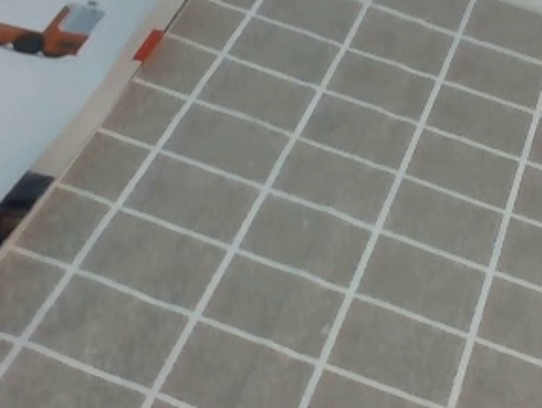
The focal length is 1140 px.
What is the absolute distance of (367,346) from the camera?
414mm

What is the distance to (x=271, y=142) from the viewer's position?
48.9 cm

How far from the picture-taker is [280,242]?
0.446m

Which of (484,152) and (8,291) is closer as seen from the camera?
(8,291)

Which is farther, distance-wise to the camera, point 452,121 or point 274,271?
point 452,121

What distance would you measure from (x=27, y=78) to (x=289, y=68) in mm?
119

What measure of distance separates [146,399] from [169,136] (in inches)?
5.39

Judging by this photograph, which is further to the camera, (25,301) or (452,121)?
(452,121)

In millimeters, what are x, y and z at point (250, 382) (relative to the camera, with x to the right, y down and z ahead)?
(-7, 62, 393)

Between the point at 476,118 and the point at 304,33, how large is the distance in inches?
3.60

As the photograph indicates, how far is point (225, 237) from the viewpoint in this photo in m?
0.443

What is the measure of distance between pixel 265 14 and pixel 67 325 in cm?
21.8

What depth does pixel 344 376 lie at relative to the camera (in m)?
0.402

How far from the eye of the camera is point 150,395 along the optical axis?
1.251 ft

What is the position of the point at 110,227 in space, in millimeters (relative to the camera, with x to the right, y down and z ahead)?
(-61, 9, 436)

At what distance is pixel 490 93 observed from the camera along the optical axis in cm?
54.2

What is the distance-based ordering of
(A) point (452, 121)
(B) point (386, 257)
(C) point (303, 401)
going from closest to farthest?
(C) point (303, 401) < (B) point (386, 257) < (A) point (452, 121)

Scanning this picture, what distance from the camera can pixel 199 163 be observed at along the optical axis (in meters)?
0.472

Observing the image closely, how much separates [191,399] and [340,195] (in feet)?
0.415

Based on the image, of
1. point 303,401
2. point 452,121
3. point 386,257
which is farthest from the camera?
point 452,121

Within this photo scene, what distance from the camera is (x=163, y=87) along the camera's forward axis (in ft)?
1.651

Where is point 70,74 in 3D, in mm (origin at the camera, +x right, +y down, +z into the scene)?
(-85, -55, 493)

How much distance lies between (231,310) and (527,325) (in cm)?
11.5
